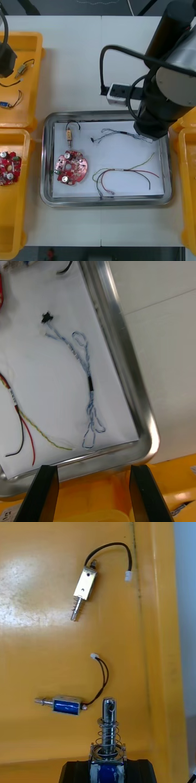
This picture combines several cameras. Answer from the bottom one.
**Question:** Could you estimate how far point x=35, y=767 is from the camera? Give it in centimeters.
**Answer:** 26.9

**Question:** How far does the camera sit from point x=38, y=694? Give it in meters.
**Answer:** 0.262

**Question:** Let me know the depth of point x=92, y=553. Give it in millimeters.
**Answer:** 230

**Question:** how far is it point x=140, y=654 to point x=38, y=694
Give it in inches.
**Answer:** 4.8

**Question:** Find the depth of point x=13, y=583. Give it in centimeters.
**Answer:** 24.4

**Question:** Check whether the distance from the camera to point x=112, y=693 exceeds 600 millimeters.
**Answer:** No.

